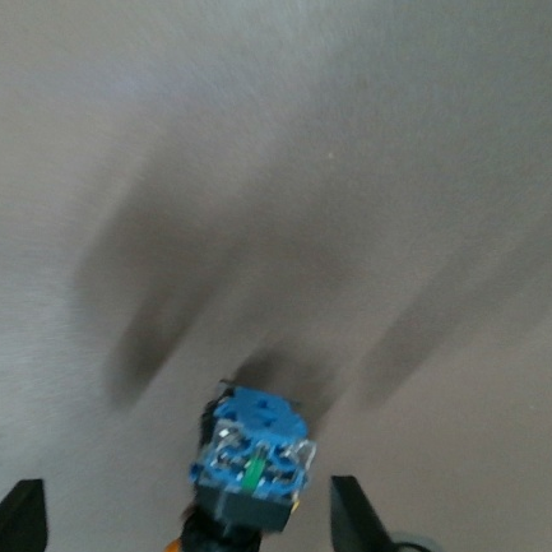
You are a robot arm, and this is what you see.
Is the fingertip distance to the yellow-capped button seen at [251, 464] shorter than 1 cm? True or false?
=> false
